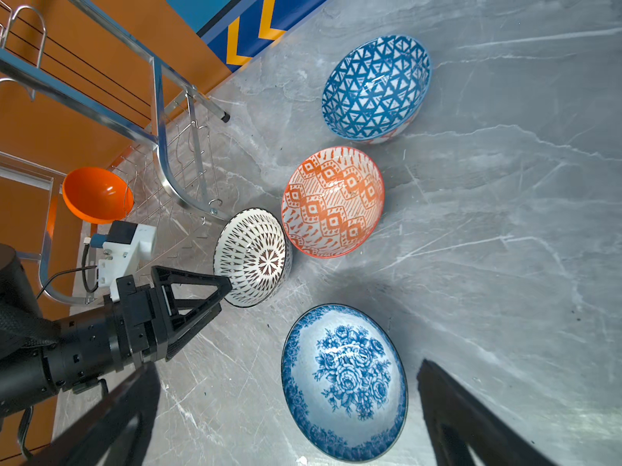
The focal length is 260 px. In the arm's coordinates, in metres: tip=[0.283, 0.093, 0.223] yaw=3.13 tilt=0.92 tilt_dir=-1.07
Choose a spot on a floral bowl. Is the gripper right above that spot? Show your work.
Floral bowl: at (341, 367)
Going straight down, the gripper lands at: (386, 338)
Offset right in the image ~ -0.060 m
Offset up in the image ~ -0.034 m
Image right, in the arm's axes = (cos(yaw), sin(yaw)) = (cos(3.13), sin(3.13)) = (-1.000, 0.012)
Image up, in the arm's axes = (-sin(yaw), cos(yaw)) = (-0.012, -1.000)
Move = offset right * image right + offset up * image up = -0.060 * (-1.000, 0.012) + (-0.034) * (-0.012, -1.000) = (0.060, 0.033) m
Target = tip + move = (0.283, 0.093) + (0.060, 0.033) = (0.343, 0.126) m
Distance to move = sqrt(0.060**2 + 0.033**2) = 0.068 m
Lined up (within 0.02 m)? 0.068 >= 0.02, so no
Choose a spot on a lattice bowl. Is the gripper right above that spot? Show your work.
Lattice bowl: at (254, 248)
Going straight down, the gripper lands at: (386, 338)
Offset right in the image ~ -0.164 m
Offset up in the image ~ 0.098 m
Image right, in the arm's axes = (cos(yaw), sin(yaw)) = (cos(3.13), sin(3.13)) = (-1.000, 0.012)
Image up, in the arm's axes = (-sin(yaw), cos(yaw)) = (-0.012, -1.000)
Move = offset right * image right + offset up * image up = -0.164 * (-1.000, 0.012) + 0.098 * (-0.012, -1.000) = (0.163, -0.100) m
Target = tip + move = (0.283, 0.093) + (0.163, -0.100) = (0.446, -0.007) m
Distance to move = sqrt(0.163**2 + (-0.100)**2) = 0.191 m
Lined up (within 0.02 m)? 0.191 >= 0.02, so no
